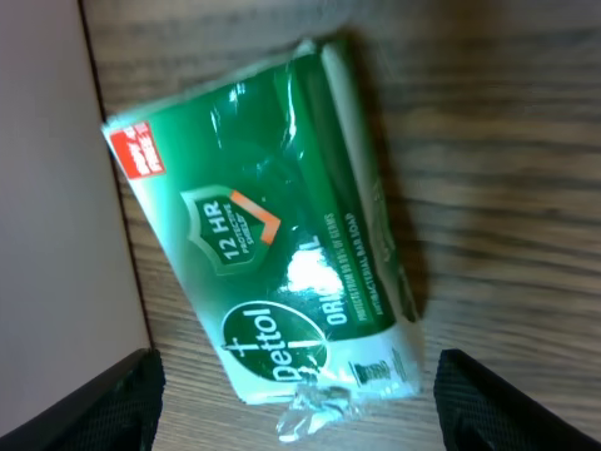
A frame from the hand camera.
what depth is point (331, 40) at approx. 90 millimetres
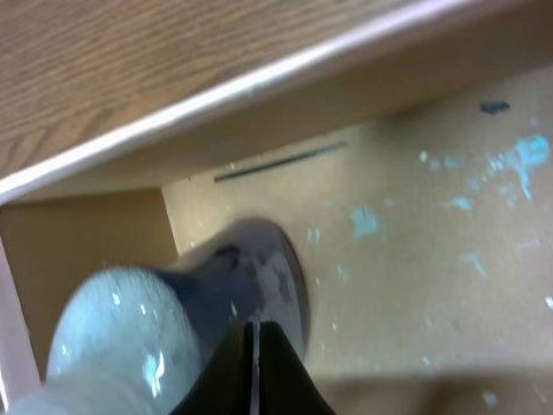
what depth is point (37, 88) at approx. 230 millimetres
